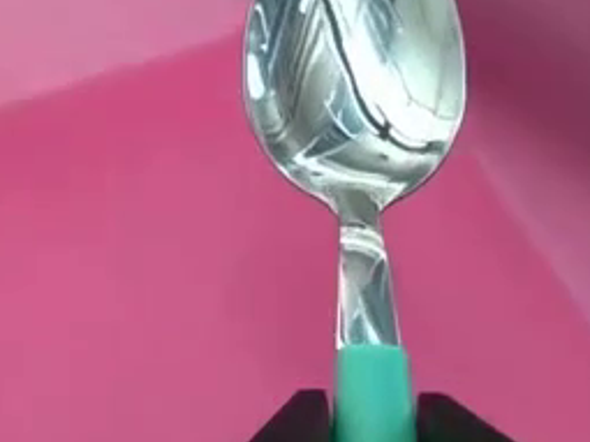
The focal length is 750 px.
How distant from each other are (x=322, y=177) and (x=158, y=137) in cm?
10.5

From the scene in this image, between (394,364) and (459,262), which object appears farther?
(459,262)

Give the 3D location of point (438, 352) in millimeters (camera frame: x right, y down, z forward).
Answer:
(36, 33, 185)

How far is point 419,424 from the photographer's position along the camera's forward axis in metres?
0.093

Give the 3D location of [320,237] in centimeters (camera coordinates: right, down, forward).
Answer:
(0.7, 0.5, 20.4)

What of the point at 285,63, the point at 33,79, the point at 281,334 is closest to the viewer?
the point at 285,63

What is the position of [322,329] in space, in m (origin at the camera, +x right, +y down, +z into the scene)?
(0.007, 0.028, 0.188)

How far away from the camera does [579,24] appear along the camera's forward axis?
0.607 feet

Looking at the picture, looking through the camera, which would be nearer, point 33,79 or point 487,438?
point 487,438

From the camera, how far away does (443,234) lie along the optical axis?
0.677 ft

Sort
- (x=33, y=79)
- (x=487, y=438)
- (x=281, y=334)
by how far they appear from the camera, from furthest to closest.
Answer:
(x=33, y=79), (x=281, y=334), (x=487, y=438)

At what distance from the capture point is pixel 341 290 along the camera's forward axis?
0.380 ft

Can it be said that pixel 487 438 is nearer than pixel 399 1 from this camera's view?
Yes

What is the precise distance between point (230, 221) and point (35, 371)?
6.4 centimetres

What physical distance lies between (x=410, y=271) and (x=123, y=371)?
0.257ft

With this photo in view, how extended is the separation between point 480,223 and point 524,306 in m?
0.027

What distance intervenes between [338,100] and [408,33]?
18mm

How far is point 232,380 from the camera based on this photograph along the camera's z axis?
179 mm

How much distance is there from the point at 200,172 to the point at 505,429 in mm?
107

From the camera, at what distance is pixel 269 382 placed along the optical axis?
0.587ft

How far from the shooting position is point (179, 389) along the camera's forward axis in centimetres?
17.7

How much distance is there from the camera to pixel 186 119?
0.225 meters

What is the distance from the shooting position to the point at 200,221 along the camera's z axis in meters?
0.205
